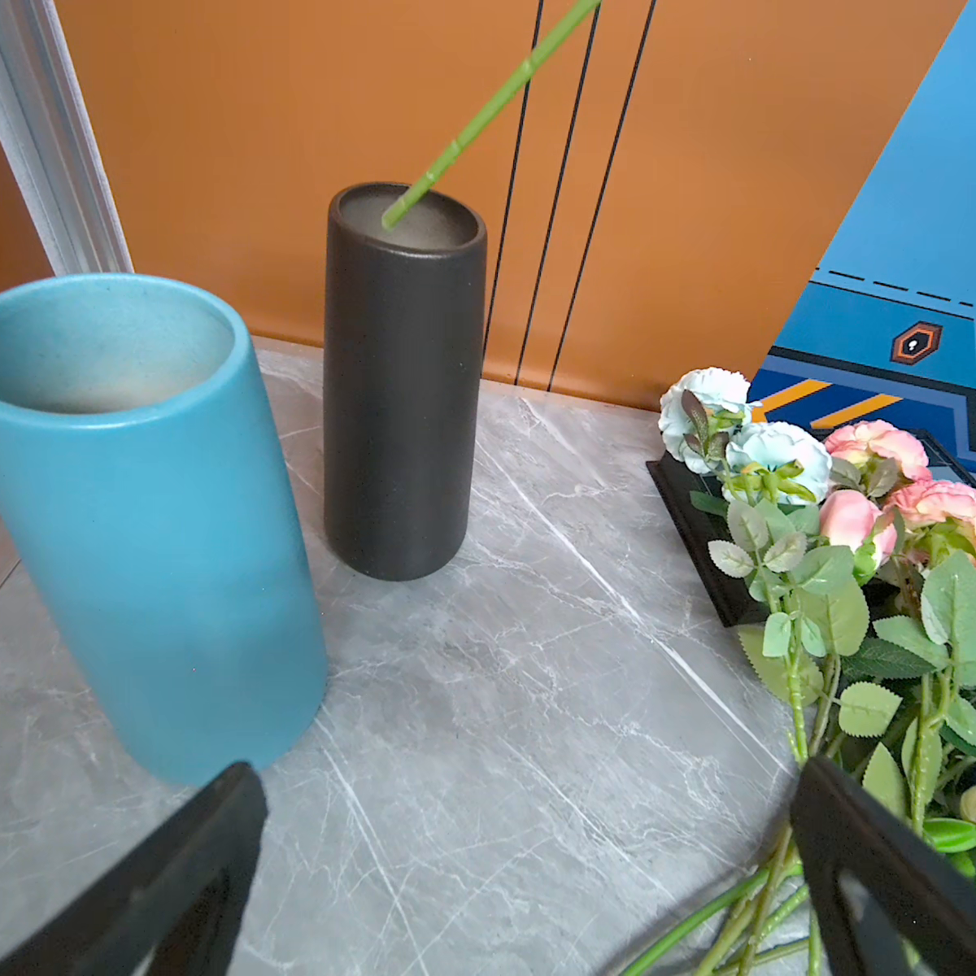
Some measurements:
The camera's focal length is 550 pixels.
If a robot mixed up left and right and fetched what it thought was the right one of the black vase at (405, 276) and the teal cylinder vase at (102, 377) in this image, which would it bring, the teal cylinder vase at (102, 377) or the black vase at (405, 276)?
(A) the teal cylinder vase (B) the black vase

A

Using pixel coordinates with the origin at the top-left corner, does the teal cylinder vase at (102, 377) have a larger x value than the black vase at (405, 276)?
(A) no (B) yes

A

